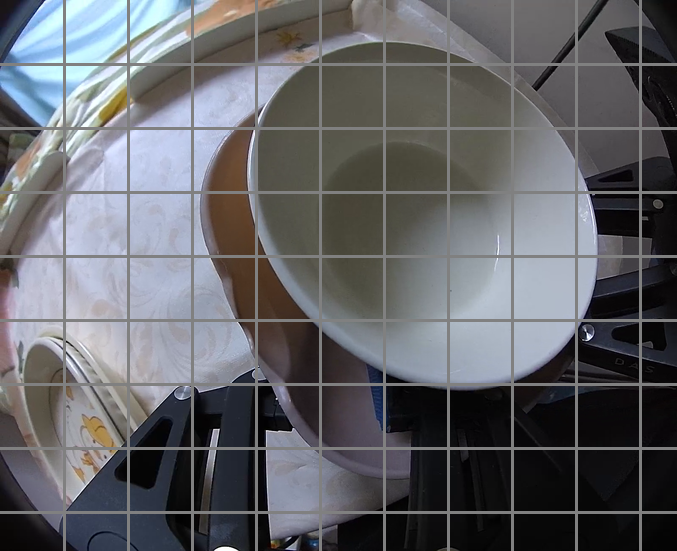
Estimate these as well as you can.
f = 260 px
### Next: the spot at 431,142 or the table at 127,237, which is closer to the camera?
the spot at 431,142

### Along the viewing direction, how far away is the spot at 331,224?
about 9.2 centimetres

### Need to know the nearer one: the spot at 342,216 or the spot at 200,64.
the spot at 342,216

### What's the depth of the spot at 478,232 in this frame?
about 9.4 centimetres

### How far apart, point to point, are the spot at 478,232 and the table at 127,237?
about 20.8 centimetres

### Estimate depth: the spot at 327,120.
about 8.1 centimetres

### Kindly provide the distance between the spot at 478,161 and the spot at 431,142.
about 2.2 centimetres

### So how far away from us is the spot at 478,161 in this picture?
about 9.4 centimetres

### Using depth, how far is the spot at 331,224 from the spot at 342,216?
about 0.5 centimetres

